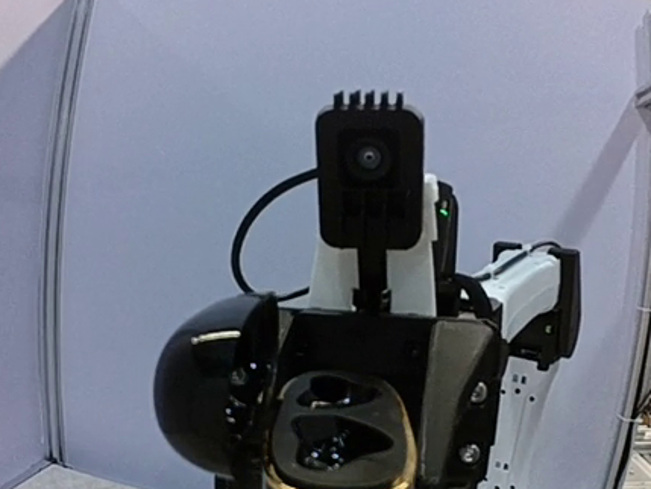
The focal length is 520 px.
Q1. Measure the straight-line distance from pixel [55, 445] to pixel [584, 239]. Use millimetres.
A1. 1025 mm

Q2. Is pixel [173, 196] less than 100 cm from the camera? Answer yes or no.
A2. Yes

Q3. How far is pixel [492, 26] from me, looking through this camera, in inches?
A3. 29.9 in

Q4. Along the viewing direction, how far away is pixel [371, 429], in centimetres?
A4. 7.7 cm

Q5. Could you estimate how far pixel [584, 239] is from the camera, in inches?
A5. 29.1 in

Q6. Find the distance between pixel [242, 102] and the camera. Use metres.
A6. 0.821 m

